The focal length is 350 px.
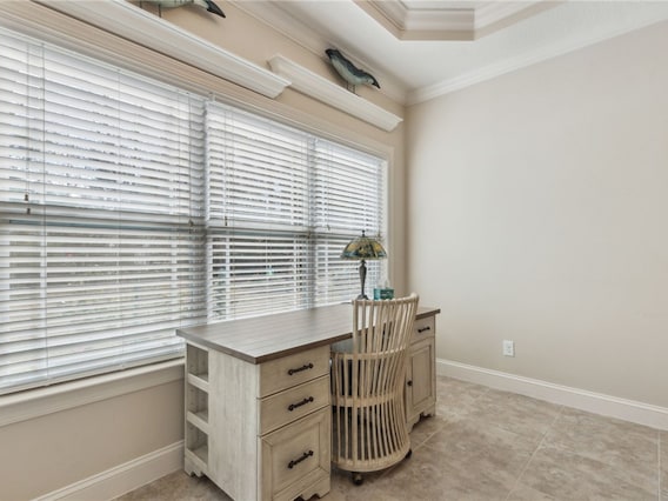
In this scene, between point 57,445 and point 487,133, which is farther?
point 487,133

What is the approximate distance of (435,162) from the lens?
339cm

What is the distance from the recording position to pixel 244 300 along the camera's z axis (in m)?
2.21

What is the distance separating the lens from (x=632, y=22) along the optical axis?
2.39 meters

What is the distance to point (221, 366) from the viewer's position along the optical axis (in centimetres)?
155

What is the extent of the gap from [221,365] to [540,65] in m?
3.13

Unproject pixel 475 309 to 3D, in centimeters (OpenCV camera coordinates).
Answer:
(124, 52, 312)

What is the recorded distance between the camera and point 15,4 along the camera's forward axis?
1.39m

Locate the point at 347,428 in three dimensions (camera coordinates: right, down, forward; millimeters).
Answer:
(66, 888, 1758)

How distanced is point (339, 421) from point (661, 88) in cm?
288

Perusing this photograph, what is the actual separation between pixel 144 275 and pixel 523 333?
2.77 meters

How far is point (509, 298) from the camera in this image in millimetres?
2933

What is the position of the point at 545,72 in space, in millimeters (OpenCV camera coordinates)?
(1640, -1386, 2765)

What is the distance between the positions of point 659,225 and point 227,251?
2.76 meters

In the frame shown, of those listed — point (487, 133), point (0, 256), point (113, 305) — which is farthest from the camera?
point (487, 133)

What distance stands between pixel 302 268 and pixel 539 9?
7.85ft

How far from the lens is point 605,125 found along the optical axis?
8.21 feet

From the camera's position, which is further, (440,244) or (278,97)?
(440,244)

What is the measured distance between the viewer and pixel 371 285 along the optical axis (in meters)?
3.36

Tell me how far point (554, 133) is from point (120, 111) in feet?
9.55

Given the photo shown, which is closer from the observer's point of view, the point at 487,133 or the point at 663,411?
the point at 663,411

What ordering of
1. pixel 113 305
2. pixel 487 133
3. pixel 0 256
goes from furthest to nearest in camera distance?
pixel 487 133 → pixel 113 305 → pixel 0 256

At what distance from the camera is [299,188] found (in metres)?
2.59
